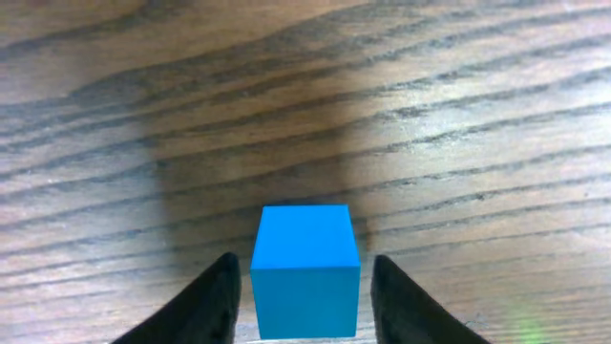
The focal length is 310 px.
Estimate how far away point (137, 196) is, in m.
0.09
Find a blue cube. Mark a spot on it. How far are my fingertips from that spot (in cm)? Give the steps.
Where the fingertips would meet: at (307, 268), depth ≈ 9.8 cm
Blue cube: at (306, 264), depth ≈ 7.5 cm
Ahead = object depth − fingertip depth = 7.5 − 9.8 = -2.3 cm
Right of the fingertips ≈ 0.0 cm
Down from the fingertips ≈ -0.8 cm
Straight-line distance = √(ahead² + right² + down²) = √((-2.3)² + 0.0² + (-0.8)²) = 2.4 cm
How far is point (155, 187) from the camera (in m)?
0.09
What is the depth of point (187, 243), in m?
0.10
